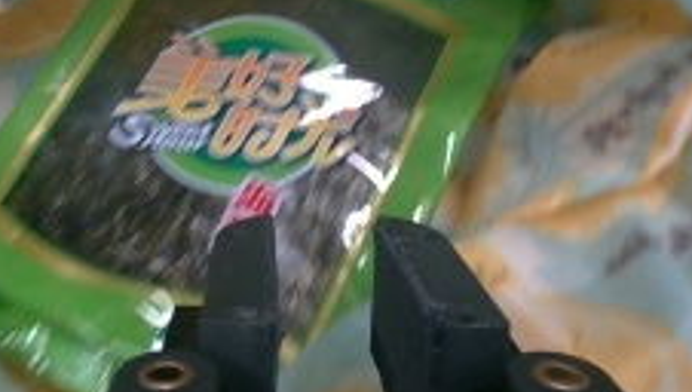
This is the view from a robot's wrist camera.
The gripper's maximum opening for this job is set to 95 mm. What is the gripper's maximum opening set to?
The maximum opening is set to 95 mm.

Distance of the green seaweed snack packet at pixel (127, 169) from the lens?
0.156 m

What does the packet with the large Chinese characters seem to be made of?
It seems to be made of shiny, flexible plastic.

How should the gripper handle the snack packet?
Grip an edge gently, without crushing it.

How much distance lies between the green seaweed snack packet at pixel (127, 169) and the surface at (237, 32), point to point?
0.047 m

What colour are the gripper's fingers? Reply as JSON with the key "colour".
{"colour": "black"}

